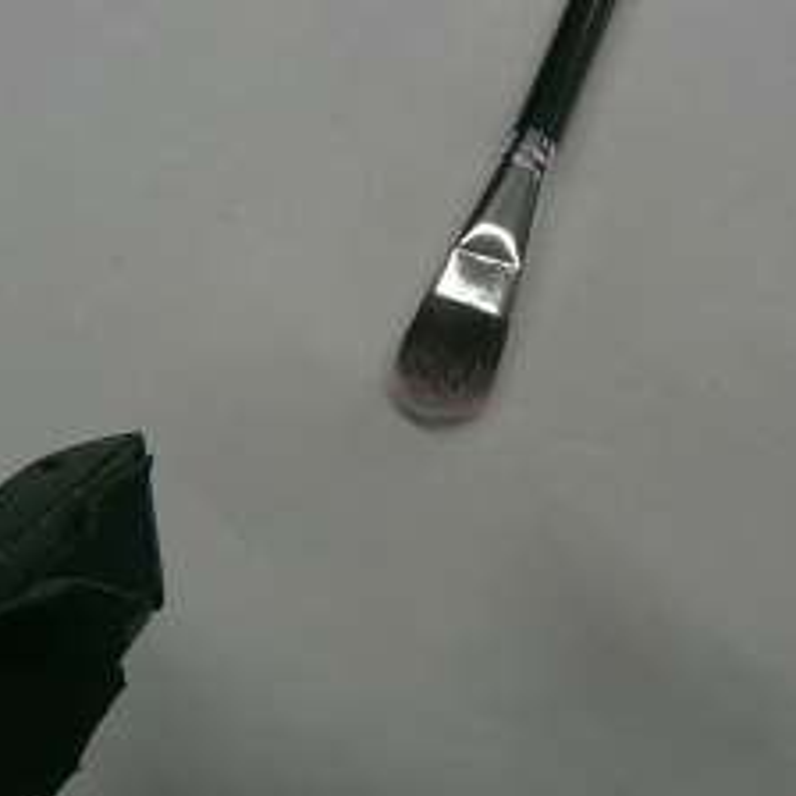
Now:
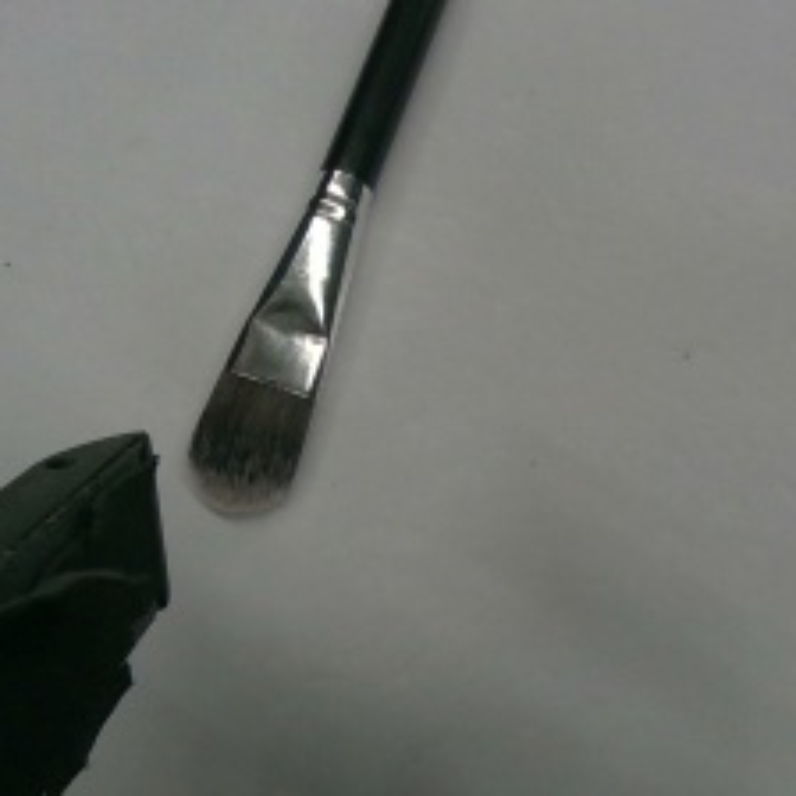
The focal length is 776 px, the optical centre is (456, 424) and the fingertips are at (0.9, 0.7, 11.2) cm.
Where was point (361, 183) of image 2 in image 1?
[550, 141]
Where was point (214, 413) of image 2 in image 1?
[419, 329]
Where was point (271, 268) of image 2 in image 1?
[468, 213]
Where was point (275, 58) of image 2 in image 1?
[465, 51]
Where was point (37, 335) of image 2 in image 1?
[251, 271]
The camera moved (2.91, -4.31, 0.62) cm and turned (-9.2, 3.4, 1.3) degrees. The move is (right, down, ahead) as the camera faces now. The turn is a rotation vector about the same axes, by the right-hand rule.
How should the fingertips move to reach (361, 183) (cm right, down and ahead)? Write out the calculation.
Same point in image 1: (550, 141)
Lens distortion: small
Corrected for the turn = (550, 141) rotated by (9.2, -3.4, -1.3) degrees = (500, -10)
Shift in y = -10 - 183 = -193 px
Pixels from centre = -10 - 424 = -434 px
Depth = (focal length · move down - pixels from centre · move ahead) / shift = (776 · (-4.31) - (-434) · 0.62) / (-193) = (-3344.56 - (-269.08)) / (-193) = -3075.48 / (-193) = 15.9 cm
Right of the camera = (x - centre x) · depth / focal length = (361 - 456) · 15.9 / 776 = -1.9 cm
Down from the camera = (y - centre y) · depth / focal length = (183 - 424) · 15.9 / 776 = -4.9 cm
From the fingertips = (right, down, depth) - fingertips = (-1.9, -4.9, 15.9) - (0.9, 0.7, 11.2) = (-2.8, -5.6, 4.7) cm
Would closing now pinch that exact spot? no
